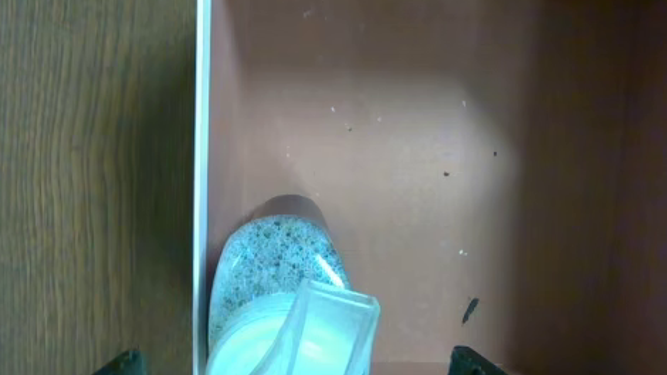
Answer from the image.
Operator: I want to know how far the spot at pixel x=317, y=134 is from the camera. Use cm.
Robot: 23.5 centimetres.
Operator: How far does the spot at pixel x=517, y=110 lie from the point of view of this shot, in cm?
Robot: 23.8 centimetres.
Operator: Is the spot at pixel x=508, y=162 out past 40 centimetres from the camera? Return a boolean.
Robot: False
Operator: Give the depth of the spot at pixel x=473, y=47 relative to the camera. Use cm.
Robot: 23.5 centimetres.
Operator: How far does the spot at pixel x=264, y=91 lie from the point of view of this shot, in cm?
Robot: 23.3 centimetres.
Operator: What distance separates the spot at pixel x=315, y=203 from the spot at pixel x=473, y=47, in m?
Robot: 0.110 metres.
